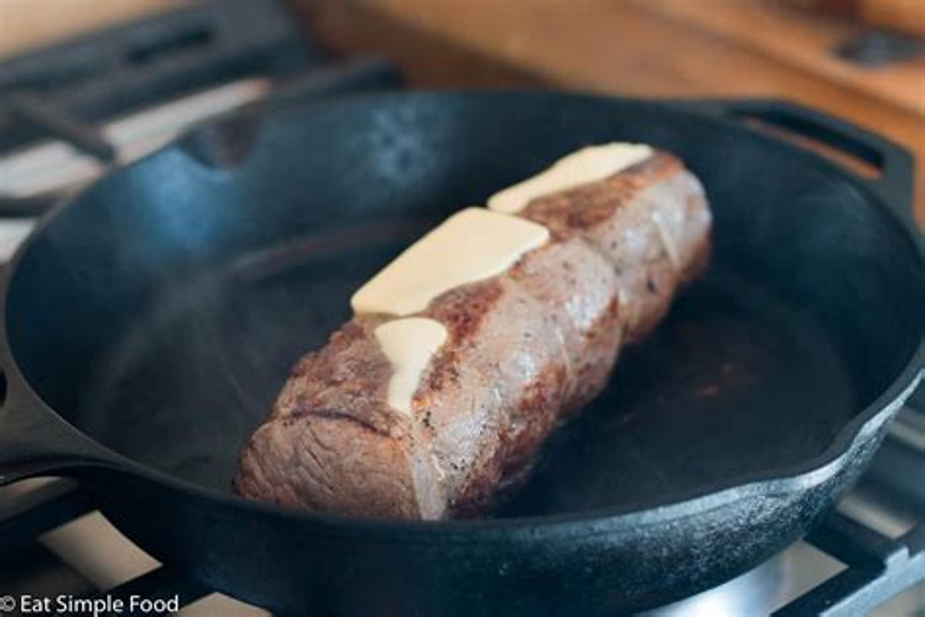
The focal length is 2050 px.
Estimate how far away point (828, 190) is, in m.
0.724
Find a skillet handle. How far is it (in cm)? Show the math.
Pixel: (830, 137)
Edge pixels: (680, 102), (912, 178)
Size in the image = sqrt((912 - 680)^2 + (178 - 102)^2) = 244 px
True size ≈ 8.7 cm
Depth = focal length * true size / size in the image = 2050 * 8.7 / 244 = 73.1 cm
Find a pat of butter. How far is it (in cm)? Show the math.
Pixel: (449, 260)
Edge pixels: (352, 305), (541, 225)
Size in the image = sqrt((541 - 352)^2 + (305 - 225)^2) = 205 px
True size ≈ 6.7 cm
Depth = focal length * true size / size in the image = 2050 * 6.7 / 205 = 67.0 cm
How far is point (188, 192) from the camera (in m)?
0.772
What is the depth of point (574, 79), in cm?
87.9
